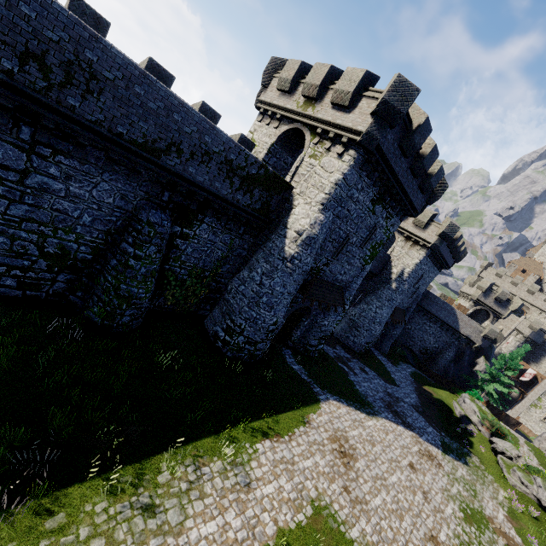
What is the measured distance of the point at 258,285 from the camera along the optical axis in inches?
621

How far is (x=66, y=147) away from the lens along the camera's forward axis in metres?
9.67

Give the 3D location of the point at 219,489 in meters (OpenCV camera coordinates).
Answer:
(-1.80, 7.30, 9.22)

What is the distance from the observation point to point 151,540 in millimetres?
7113

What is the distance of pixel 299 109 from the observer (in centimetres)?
1673

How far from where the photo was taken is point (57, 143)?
9492mm

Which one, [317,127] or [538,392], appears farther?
[538,392]

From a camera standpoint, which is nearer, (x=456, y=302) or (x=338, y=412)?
(x=338, y=412)

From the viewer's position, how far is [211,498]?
881 centimetres

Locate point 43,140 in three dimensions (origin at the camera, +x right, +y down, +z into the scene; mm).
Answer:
(-7652, -4415, 9086)

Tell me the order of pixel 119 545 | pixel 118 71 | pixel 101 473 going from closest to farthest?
pixel 119 545 → pixel 101 473 → pixel 118 71

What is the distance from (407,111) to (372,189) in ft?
15.0

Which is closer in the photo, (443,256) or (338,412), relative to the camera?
(338,412)

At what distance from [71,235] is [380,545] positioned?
1763 centimetres

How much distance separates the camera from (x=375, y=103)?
13.5 meters

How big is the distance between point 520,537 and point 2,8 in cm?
3365

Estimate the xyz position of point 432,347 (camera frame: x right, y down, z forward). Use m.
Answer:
(25.51, 11.90, 43.53)

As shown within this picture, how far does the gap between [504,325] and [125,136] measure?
227ft

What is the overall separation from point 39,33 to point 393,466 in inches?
938

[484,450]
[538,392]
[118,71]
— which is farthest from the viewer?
[538,392]

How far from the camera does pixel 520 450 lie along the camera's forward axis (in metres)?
27.1

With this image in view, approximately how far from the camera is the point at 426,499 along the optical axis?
1490 centimetres

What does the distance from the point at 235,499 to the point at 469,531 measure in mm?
14477
